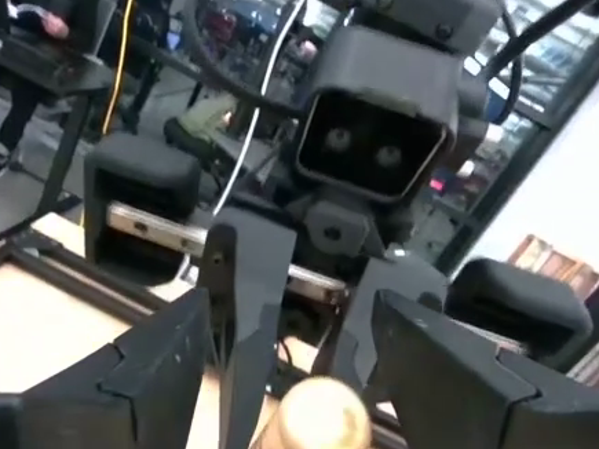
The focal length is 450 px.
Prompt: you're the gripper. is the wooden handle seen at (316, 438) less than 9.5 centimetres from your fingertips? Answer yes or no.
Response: yes

